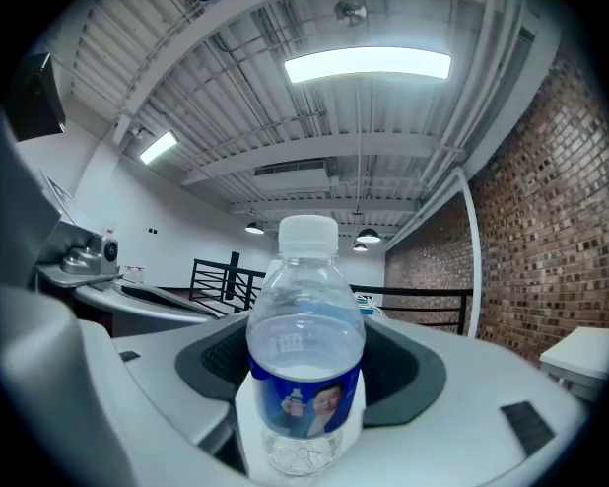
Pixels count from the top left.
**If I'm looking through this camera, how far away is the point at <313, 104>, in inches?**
It's about 52.4 inches away.

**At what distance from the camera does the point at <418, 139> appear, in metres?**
Looks like 1.359 metres.

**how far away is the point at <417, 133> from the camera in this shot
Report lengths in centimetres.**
Somewhere near 136.3 centimetres.

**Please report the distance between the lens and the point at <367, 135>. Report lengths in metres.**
Depth: 1.552 metres.

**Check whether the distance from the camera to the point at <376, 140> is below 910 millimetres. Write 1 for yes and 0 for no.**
0

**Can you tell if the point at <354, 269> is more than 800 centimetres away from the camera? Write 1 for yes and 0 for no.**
0

